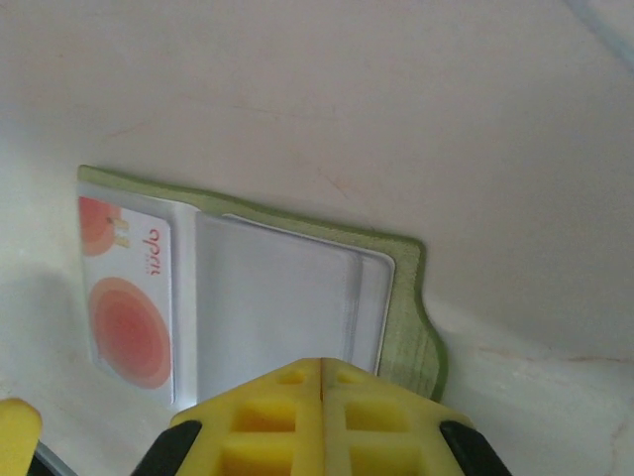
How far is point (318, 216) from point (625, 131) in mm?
80

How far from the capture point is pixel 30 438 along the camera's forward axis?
0.116 metres

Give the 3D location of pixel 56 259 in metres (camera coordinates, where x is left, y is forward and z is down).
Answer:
(0.147, 0.219, 0.012)

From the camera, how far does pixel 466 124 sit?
9.7cm

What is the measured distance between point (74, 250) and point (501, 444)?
0.698ft

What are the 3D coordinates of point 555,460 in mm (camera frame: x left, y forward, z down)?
(-66, 105, 61)

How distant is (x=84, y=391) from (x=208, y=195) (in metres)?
0.181

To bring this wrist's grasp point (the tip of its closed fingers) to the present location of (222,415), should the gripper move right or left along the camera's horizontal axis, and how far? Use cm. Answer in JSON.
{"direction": "left", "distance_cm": 1.7}

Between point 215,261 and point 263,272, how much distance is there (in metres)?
0.019

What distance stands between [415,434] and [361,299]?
0.202ft

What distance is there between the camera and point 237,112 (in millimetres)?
132

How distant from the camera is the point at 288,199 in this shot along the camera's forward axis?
0.425 feet

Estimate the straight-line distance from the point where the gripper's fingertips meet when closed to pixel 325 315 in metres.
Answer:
0.036

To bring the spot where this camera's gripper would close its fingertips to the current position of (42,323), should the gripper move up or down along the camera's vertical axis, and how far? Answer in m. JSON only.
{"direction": "down", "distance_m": 0.022}

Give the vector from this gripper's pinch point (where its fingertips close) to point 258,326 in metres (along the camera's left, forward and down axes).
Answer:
(0.022, 0.046, -0.002)

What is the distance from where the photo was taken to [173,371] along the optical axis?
0.549ft

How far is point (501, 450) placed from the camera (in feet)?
0.368

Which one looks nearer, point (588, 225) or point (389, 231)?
point (588, 225)

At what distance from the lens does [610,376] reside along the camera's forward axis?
0.094 metres

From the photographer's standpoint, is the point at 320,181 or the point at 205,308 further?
the point at 205,308

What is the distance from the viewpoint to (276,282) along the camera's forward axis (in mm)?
133

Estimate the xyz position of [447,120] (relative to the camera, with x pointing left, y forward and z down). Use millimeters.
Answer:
(-34, 99, -30)

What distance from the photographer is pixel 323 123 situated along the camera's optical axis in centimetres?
11.7

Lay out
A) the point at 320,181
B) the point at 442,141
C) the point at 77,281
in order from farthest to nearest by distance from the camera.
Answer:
the point at 77,281 > the point at 320,181 > the point at 442,141

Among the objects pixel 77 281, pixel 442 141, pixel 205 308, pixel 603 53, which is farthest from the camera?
pixel 77 281

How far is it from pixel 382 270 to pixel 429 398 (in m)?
0.042

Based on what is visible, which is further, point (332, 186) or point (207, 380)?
point (207, 380)
